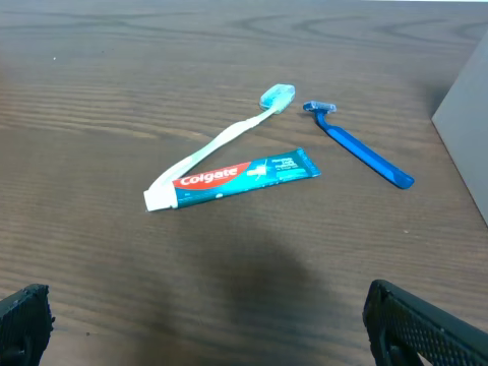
**If the left side of the image is trimmed away right up to the gripper, is the toothpaste removed?
1: no
2: yes**
1

**Would a sideways shift to the camera's right take the gripper toward or away from the toothpaste?
1: away from
2: toward**
2

